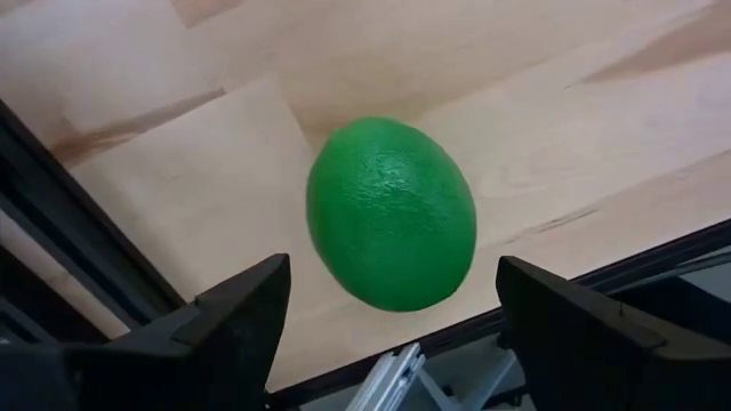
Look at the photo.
<question>Need depth of the green fruit at pixel (x=391, y=212) from the camera. Answer in cm. Answer in a sentence.</question>
<answer>Along the camera's viewing axis, the green fruit at pixel (x=391, y=212) is 13.0cm out.</answer>
<question>What two moves in the plane at right angles to the fingers would put the TCP in line with the green fruit at pixel (x=391, y=212)? Answer in cm. Answer in a sentence.</question>
<answer>The planar move that aligns the end effector with the green fruit at pixel (x=391, y=212) is 0.2cm left and 0.9cm up.</answer>
